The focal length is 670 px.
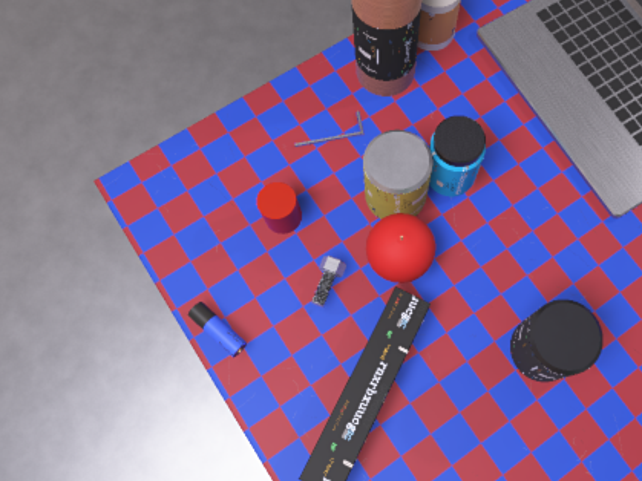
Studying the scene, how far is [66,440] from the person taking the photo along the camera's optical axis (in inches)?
60.92

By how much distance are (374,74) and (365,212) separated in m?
0.166

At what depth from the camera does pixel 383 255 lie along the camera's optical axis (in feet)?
2.345

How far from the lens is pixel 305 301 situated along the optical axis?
77.6cm

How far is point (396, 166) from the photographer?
27.31 inches

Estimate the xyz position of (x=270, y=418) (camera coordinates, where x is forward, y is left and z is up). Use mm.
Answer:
(745, 52, -191)

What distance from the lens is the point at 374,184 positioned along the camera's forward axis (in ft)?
2.276

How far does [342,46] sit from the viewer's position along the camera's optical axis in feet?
2.828

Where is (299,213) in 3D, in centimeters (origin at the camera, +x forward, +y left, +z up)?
(78.1, 2.3, 3.1)

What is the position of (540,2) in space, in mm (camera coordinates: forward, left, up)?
(844, -291, 318)

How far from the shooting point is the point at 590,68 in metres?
0.811

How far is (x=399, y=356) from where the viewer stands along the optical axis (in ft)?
2.331

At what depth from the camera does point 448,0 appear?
75.5 centimetres
